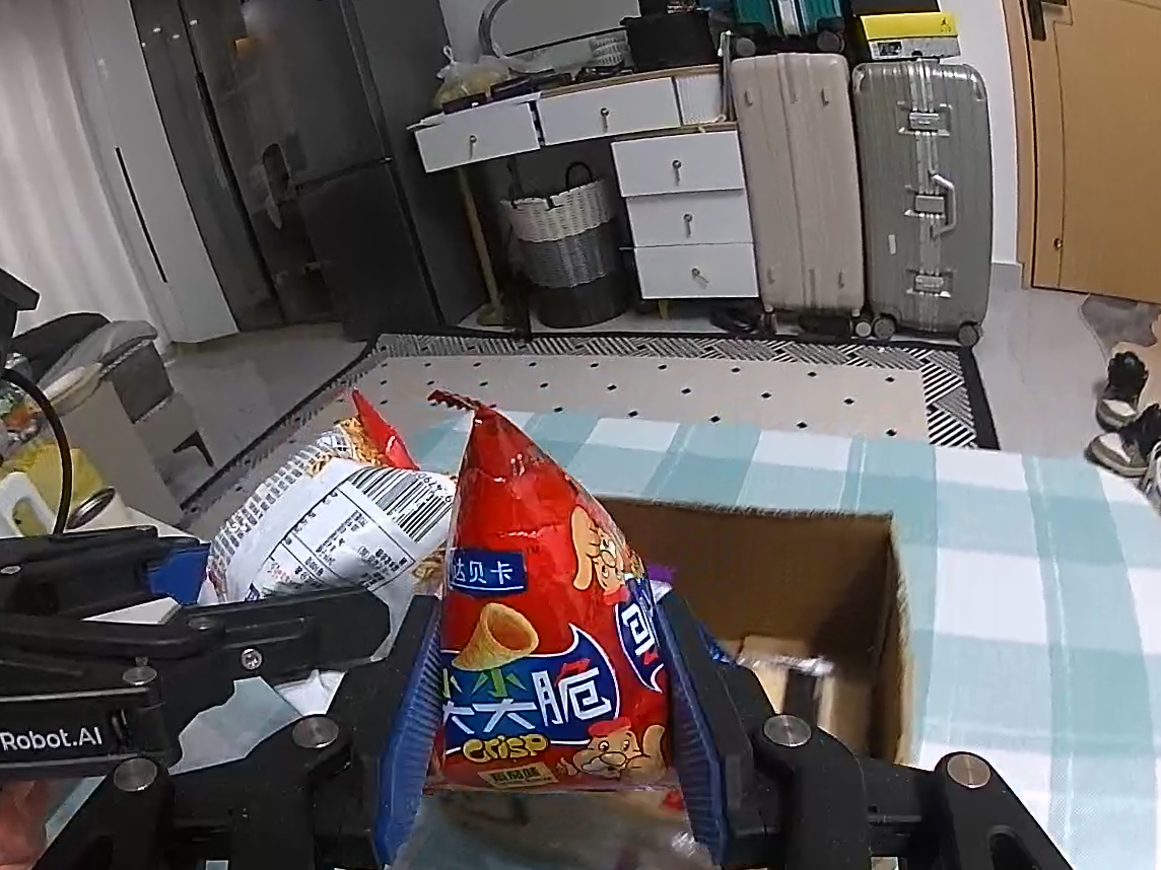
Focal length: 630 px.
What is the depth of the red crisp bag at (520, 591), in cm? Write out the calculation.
Real size ~ 3.6 cm
Edges: (441, 591), (650, 591)
Size in the image = 650 - 441 = 209 px
Distance from the camera = focal length * real size / size in the image = 630 * 3.6 / 209 = 10.9 cm
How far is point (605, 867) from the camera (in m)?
0.247
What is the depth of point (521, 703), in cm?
10.2
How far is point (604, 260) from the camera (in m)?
2.003
